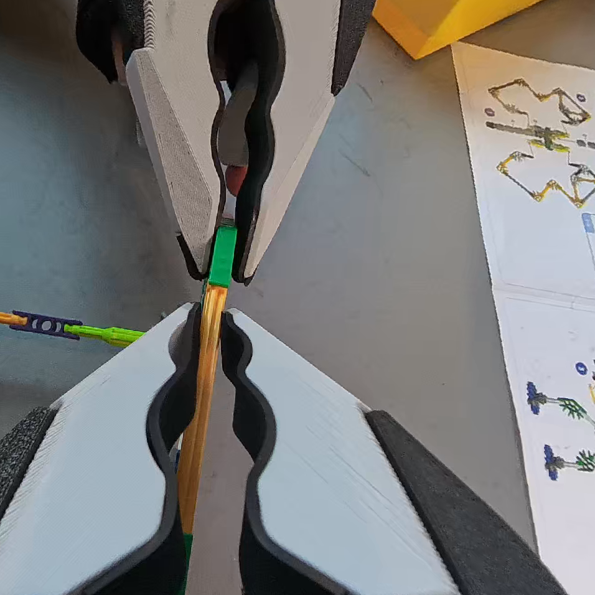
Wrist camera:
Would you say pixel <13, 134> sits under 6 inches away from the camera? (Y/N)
N
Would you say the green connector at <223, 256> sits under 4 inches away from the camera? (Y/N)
N
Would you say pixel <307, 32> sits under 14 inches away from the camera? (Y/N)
Y
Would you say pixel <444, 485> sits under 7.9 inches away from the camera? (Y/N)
Y
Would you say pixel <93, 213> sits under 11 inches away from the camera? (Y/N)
Y
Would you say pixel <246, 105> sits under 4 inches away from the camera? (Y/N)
N
